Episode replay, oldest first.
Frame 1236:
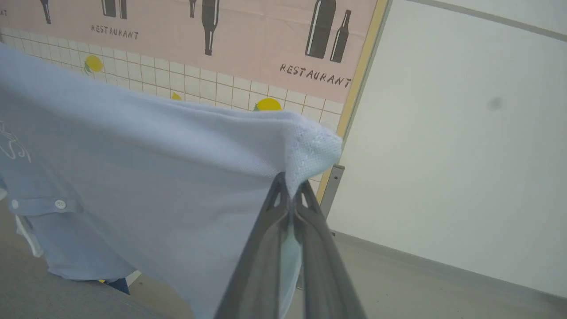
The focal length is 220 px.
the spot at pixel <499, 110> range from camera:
61.0 cm
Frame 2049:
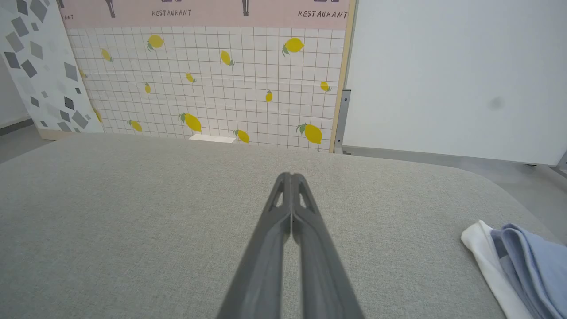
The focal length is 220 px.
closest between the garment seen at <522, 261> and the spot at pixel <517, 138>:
The garment seen at <522, 261>
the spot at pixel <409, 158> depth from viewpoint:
115.8 cm
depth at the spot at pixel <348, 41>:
80.1 cm
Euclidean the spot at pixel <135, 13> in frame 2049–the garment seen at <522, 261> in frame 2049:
128.4 cm
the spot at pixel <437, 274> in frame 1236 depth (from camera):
87.4 cm
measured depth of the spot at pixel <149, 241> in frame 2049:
26.7 cm
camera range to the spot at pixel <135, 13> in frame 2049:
86.4 cm
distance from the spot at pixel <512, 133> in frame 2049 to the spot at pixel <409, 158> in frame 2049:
47.5 cm
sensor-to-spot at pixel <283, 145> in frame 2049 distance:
103.8 cm
